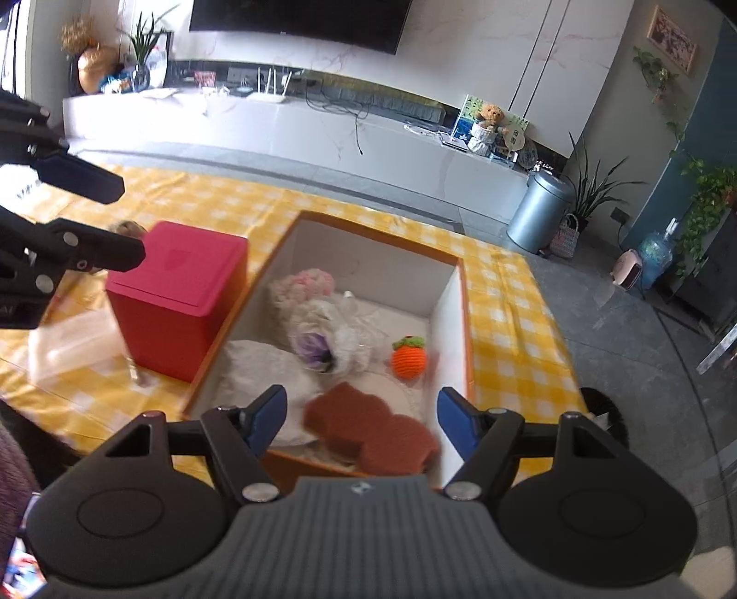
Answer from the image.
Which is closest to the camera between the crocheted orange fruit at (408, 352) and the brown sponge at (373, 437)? brown sponge
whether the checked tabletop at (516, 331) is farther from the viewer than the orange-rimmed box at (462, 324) yes
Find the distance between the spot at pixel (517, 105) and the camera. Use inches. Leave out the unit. 61.6
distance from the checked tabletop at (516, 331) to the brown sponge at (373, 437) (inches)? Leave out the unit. 13.7
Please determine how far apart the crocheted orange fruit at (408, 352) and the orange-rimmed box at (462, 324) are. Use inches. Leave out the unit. 3.0
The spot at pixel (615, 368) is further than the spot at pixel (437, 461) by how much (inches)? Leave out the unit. 36.0
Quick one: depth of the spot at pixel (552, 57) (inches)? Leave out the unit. 51.5
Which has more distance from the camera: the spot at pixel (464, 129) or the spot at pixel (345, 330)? spot at pixel (464, 129)
